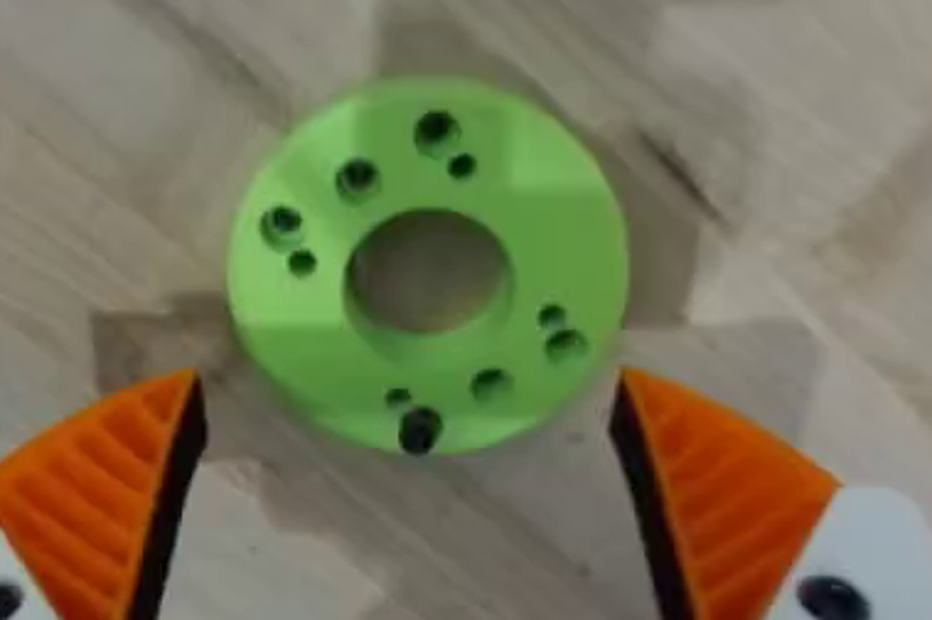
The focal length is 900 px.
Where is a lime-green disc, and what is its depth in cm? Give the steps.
Pixel: (431, 143)
Endpoints: (229, 266), (625, 266)
Size in the image = 625 - 229 = 396 px
Physical size ≈ 8.6 cm
Distance = focal length * physical size / size in the image = 900 * 8.6 / 396 = 19.5 cm
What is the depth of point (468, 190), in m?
0.186
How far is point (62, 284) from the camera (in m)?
0.217
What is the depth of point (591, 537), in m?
0.250
